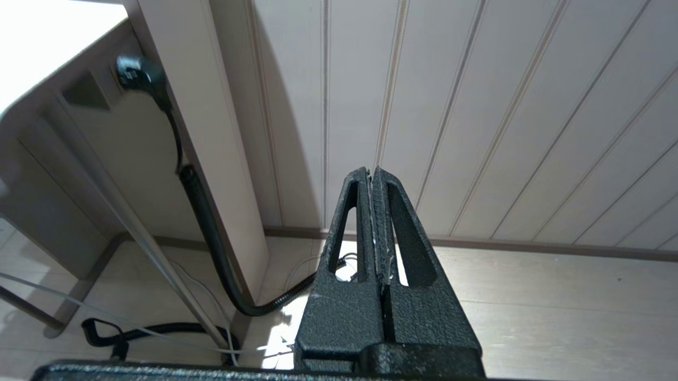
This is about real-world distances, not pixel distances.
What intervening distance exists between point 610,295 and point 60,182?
1551 mm

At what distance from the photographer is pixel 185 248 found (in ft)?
3.58

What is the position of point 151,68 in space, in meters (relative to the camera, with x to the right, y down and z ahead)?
(-0.210, -0.138, 0.377)

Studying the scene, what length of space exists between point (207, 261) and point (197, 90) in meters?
0.69

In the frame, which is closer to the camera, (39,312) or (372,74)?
(372,74)

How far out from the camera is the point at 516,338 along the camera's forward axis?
35.38 inches

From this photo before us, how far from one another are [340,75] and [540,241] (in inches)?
31.45

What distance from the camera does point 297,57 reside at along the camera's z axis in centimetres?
64.5

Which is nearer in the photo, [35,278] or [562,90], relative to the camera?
[562,90]

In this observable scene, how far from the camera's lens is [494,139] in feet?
2.48

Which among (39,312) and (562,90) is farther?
(39,312)

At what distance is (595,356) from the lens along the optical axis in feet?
2.86

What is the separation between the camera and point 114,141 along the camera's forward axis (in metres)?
0.76

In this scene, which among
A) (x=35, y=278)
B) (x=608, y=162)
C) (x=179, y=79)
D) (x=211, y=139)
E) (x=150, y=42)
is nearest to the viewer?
(x=150, y=42)

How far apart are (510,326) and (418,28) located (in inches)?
31.50

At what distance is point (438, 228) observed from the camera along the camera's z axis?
3.350ft

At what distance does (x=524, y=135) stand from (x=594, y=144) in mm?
154

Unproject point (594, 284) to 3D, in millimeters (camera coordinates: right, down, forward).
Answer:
(757, 275, 1006)

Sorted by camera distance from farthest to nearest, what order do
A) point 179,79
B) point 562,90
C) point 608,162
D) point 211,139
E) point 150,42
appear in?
point 608,162 → point 562,90 → point 211,139 → point 179,79 → point 150,42

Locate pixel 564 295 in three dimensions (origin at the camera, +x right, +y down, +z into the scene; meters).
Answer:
(0.651, 0.299, 0.982)

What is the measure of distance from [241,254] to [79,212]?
1.773 ft

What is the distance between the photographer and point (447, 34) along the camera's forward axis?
1.935 ft

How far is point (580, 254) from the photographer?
1057mm
